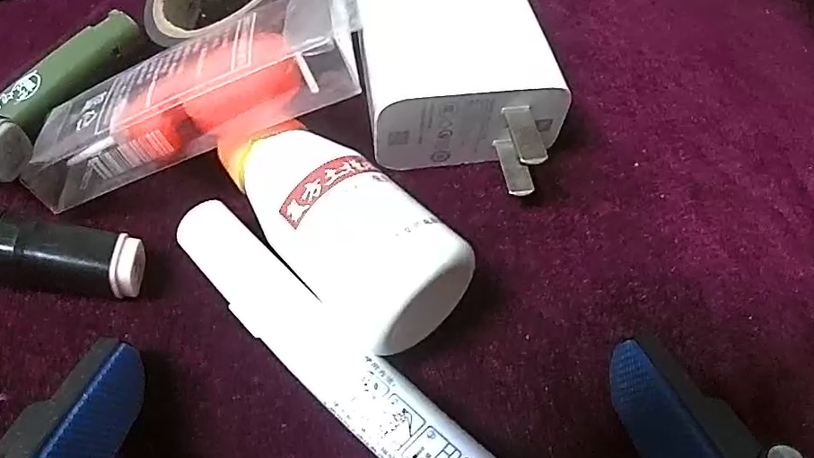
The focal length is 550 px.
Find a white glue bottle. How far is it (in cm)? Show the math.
Pixel: (359, 240)
Opposite edges: (300, 277), (386, 175)
Size in pixels = √((386 - 300)² + (277 - 175)²) = 133 px
Physical size ≈ 2.5 cm
Distance from the camera = focal length × physical size / size in pixels = 550 × 2.5 / 133 = 10.3 cm
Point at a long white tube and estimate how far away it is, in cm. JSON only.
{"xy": [449, 455], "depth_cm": 9.0}
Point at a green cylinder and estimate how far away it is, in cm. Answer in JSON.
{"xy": [63, 83], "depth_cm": 14.4}
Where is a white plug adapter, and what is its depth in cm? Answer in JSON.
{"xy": [458, 69], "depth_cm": 12.1}
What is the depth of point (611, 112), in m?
0.15
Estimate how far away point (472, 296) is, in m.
0.12
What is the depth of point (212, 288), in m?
0.12
